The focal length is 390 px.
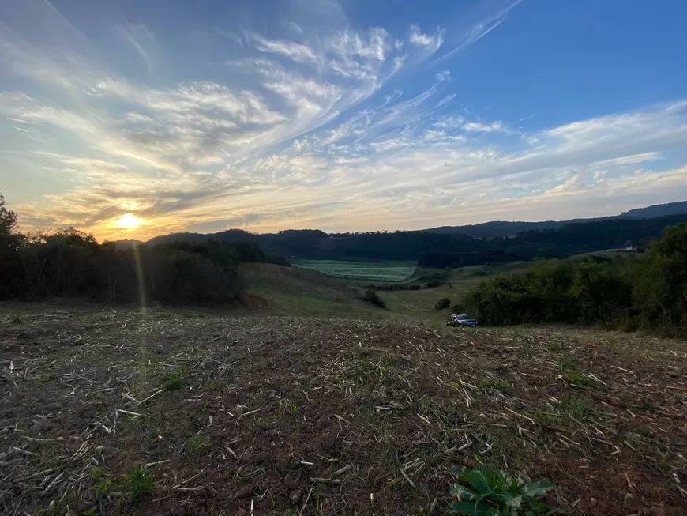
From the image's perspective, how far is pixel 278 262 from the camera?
53438mm

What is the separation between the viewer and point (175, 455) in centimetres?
352

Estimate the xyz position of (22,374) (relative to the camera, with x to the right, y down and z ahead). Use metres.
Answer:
(-4.42, 1.61, 5.42)

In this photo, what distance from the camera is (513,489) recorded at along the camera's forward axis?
277 cm

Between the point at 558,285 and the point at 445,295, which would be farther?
the point at 445,295

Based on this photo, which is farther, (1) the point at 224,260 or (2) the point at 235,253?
(2) the point at 235,253

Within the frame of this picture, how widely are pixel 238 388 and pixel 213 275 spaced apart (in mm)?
20977

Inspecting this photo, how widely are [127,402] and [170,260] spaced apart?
1993 cm

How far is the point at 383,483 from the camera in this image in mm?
3131

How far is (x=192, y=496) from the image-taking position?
3072mm

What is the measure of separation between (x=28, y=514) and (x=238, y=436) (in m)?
1.60

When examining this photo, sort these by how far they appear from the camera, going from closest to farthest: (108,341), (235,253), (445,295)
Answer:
(108,341) < (235,253) < (445,295)

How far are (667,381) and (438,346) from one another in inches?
118

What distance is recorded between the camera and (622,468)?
326cm

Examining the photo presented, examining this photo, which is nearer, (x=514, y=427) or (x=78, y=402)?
(x=514, y=427)

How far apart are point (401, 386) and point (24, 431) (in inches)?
156

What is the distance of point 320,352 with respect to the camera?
588 cm

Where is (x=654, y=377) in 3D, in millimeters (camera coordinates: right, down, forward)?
(4191, 1608, 5305)

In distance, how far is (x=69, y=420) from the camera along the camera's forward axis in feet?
13.6

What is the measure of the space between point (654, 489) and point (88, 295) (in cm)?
2067

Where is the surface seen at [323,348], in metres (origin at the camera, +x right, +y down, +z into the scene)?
(-0.31, 1.40, 6.13)

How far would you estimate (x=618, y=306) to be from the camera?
14062 mm

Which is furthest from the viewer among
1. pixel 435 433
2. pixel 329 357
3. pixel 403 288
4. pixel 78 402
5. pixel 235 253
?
pixel 403 288
